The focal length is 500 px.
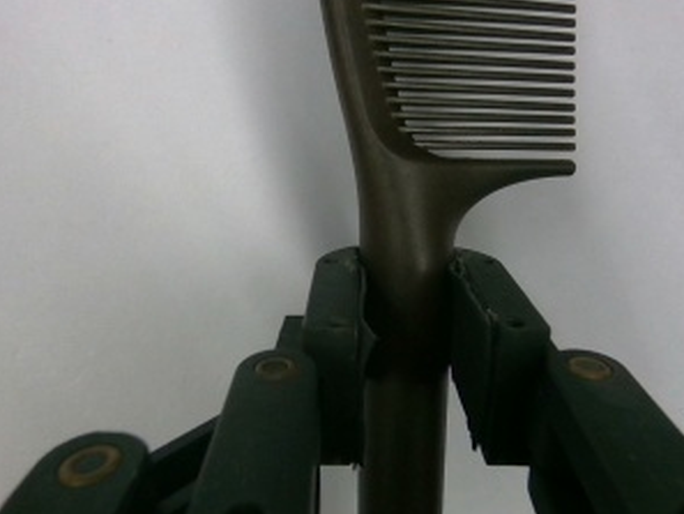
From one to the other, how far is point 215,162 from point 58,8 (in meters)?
0.050

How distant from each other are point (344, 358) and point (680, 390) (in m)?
0.144

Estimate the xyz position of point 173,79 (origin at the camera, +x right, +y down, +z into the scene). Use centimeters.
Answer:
(-4.2, -4.4, 12.7)

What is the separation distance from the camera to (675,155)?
0.468ft

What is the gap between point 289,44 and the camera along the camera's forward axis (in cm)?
12.8

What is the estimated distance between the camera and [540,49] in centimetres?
7.9

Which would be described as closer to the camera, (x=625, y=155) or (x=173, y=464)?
(x=173, y=464)

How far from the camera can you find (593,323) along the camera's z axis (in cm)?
14.9

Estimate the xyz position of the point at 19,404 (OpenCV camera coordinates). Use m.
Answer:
(-0.085, 0.039, 0.135)

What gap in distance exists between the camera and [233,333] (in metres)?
0.138

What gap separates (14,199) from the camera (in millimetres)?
127

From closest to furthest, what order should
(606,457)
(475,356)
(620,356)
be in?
(606,457) → (475,356) → (620,356)

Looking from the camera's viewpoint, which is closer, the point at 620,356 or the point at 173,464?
the point at 173,464

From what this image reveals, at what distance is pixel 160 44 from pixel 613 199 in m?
0.131

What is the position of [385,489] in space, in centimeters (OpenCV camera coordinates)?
(0.8, 4.0, 8.5)

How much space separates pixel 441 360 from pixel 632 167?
0.332 ft

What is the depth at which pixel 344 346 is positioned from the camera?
2.61 inches

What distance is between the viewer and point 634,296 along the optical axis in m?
0.149

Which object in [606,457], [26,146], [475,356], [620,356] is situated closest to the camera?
[606,457]

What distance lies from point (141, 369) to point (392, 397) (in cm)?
8.3

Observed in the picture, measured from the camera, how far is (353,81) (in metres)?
0.074

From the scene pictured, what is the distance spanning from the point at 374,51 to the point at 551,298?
0.101 meters

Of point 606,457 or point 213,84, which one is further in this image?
point 213,84
